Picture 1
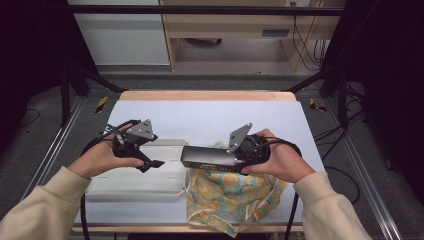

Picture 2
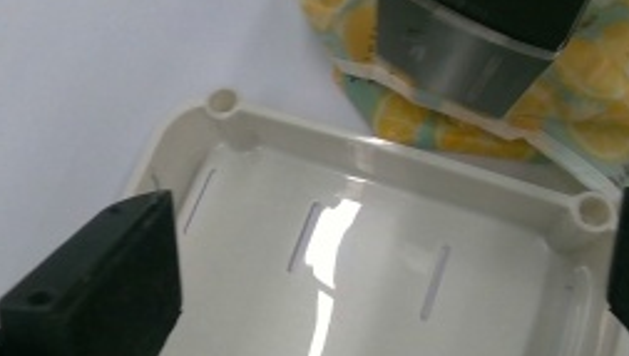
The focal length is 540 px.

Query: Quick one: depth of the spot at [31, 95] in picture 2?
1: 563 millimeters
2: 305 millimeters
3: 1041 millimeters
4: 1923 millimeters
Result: 2: 305 millimeters
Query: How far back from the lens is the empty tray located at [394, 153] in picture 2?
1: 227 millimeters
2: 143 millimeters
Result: 1: 227 millimeters
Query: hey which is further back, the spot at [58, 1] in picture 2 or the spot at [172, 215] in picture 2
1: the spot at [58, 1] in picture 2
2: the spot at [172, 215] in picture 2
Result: 1: the spot at [58, 1] in picture 2
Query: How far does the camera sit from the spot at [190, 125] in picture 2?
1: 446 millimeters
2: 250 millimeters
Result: 2: 250 millimeters
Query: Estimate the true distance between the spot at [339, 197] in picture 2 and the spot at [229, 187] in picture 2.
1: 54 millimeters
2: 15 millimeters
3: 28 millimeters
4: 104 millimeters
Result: 1: 54 millimeters
